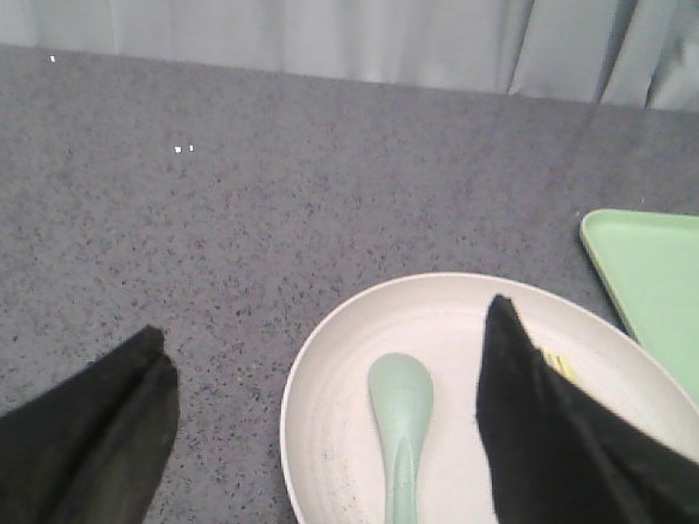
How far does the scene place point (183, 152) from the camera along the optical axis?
0.502 metres

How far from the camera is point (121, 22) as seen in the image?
1.984 ft

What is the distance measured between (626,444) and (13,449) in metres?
0.076

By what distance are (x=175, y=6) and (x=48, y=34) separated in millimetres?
140

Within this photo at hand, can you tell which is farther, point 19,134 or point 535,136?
point 535,136

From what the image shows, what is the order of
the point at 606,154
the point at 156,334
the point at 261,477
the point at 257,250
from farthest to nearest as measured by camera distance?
the point at 606,154 > the point at 257,250 > the point at 261,477 > the point at 156,334

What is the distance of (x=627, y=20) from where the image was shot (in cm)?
62.1

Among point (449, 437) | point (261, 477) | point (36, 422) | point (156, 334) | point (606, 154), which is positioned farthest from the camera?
point (606, 154)

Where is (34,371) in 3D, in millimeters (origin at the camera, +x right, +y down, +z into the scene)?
(-173, 60, 323)

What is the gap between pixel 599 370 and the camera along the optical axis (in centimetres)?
35.8

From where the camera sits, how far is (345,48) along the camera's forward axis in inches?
24.98

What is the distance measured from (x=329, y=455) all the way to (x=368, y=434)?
0.086 ft

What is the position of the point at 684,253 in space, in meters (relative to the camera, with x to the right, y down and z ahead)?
(0.263, -0.007, 0.470)

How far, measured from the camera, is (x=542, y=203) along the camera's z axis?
506mm

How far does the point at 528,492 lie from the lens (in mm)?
95

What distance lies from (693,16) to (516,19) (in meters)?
0.192

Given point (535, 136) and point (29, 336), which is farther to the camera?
point (535, 136)

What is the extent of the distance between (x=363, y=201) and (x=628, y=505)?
1.362 feet

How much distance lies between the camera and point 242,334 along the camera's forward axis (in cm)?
36.2

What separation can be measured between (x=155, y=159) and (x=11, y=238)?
0.132 m

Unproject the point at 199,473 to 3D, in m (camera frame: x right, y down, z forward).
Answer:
(-0.074, 0.104, 0.294)

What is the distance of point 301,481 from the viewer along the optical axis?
10.92 inches

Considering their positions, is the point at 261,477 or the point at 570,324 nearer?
the point at 261,477
